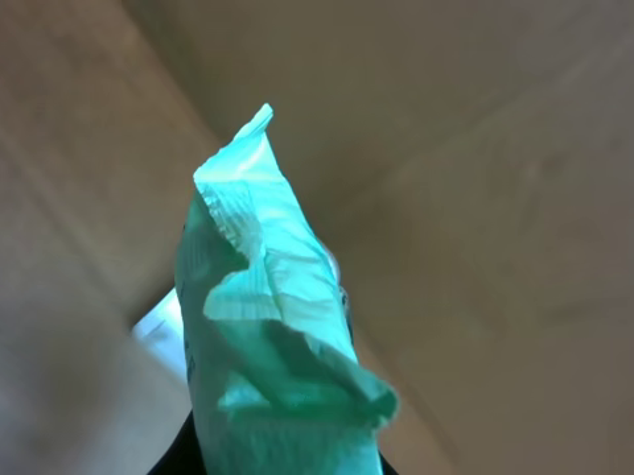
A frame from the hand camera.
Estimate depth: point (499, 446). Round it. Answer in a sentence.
From the viewpoint of this photo, point (499, 446) is 0.40 metres away.
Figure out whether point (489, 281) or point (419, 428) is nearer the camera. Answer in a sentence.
In the depth comparison of point (419, 428) and point (489, 281), the closer one is point (489, 281).
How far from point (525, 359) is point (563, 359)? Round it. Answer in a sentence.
As the crow flies, point (563, 359) to point (525, 359) is 0.03 metres.
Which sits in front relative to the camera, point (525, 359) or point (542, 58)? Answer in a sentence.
Between point (525, 359) and point (542, 58), the one more in the foreground is point (542, 58).
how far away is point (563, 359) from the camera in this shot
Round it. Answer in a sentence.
The image puts point (563, 359) at a depth of 0.31 metres.
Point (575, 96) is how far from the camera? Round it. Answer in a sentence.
Looking through the camera, point (575, 96) is about 0.23 metres away.
